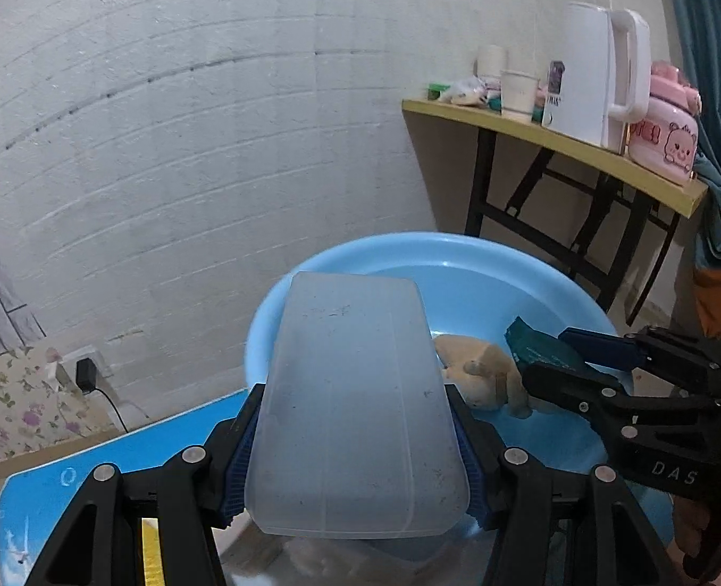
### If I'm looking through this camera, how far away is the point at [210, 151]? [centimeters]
49.6 cm

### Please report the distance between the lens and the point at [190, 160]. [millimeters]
486 mm

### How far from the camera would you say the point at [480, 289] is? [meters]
0.290 m

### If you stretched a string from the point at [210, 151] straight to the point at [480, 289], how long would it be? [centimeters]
49.6 cm

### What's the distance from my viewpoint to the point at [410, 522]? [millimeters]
74 mm

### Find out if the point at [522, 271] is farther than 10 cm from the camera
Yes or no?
yes

